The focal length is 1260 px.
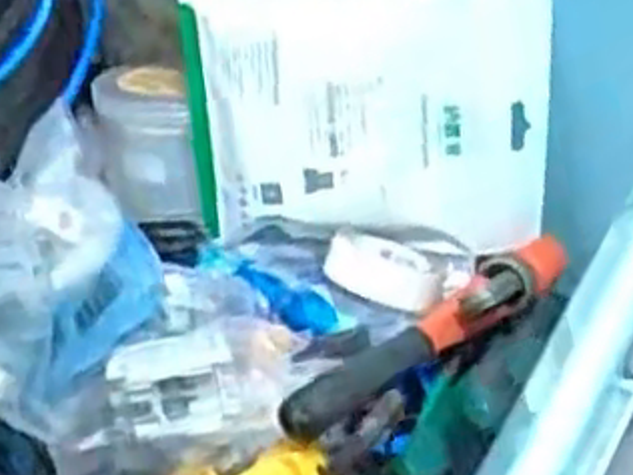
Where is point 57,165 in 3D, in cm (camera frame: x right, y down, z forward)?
(-11.8, -3.3, 57.2)

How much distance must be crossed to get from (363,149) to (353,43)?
0.051 meters

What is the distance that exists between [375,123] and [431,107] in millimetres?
26

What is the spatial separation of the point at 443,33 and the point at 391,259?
10.9 centimetres

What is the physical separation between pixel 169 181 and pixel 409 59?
0.458ft

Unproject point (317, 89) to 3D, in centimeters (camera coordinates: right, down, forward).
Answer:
(0.0, -6.6, 56.2)

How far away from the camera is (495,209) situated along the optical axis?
584 millimetres

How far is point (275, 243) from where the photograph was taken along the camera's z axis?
0.603 metres

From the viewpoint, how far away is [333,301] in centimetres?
55.4

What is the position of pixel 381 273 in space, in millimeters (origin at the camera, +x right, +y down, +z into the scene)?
(30, 17, 581)

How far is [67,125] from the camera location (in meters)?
0.596

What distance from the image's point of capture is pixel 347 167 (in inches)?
22.86

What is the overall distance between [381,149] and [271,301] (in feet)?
0.285

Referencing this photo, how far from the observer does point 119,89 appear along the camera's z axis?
1.997 feet

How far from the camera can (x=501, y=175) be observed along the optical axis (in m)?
0.578

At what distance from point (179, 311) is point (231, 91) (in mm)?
110

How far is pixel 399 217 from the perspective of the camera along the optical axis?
1.926ft

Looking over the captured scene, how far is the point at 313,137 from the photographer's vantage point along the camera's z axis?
22.57 inches
